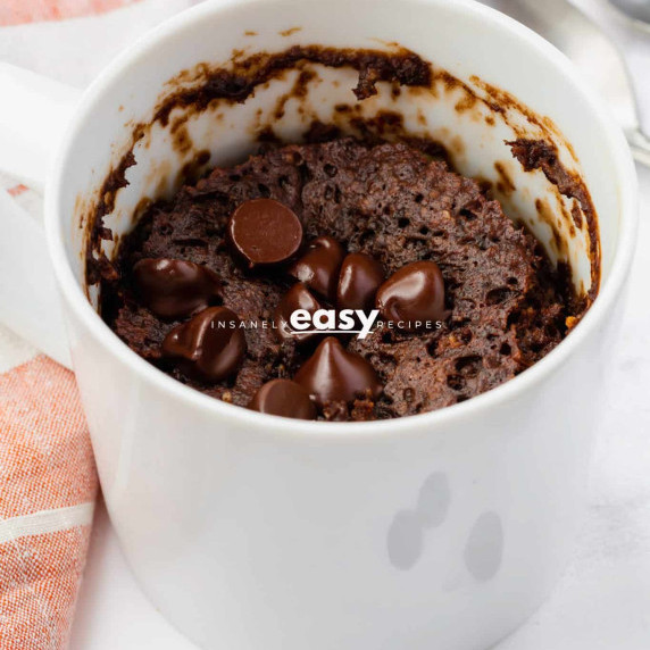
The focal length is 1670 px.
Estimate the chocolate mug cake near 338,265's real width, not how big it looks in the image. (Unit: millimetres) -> 74 mm.
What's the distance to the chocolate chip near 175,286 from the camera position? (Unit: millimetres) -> 238 mm.
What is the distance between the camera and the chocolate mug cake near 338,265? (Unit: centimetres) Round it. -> 24 cm.
